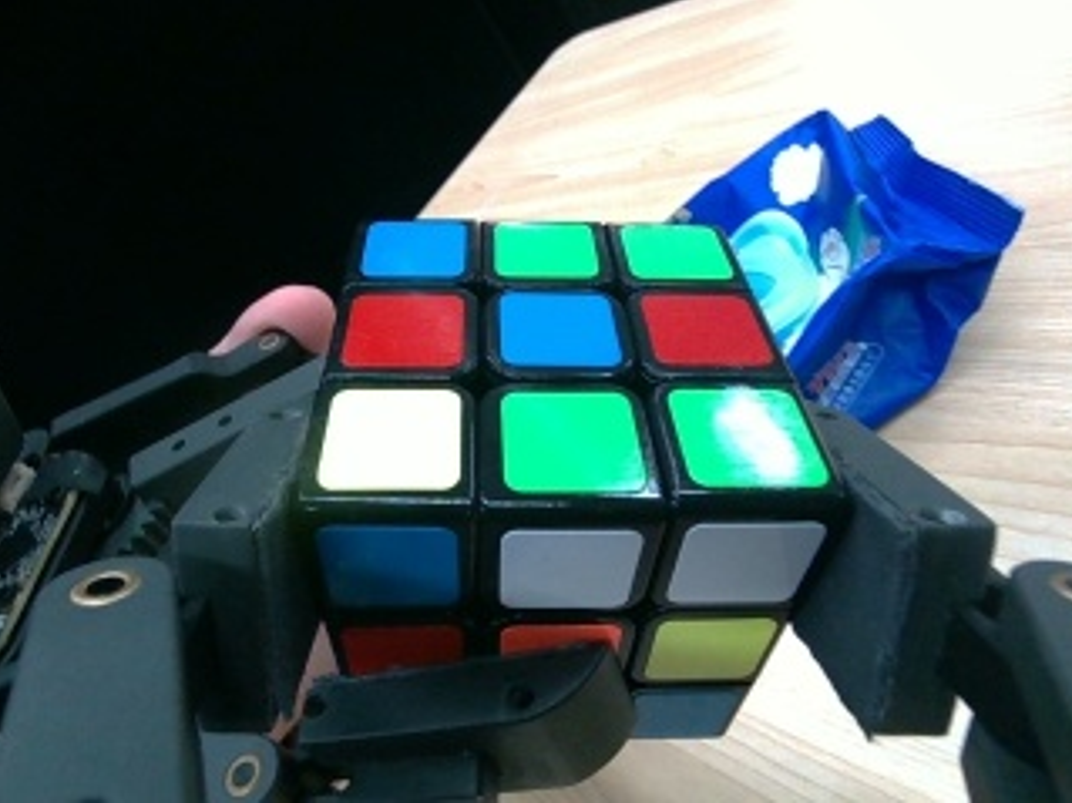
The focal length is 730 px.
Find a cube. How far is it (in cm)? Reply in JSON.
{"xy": [566, 327], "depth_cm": 8.3}
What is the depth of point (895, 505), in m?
0.067
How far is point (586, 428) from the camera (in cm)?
7.3
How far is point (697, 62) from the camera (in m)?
0.447
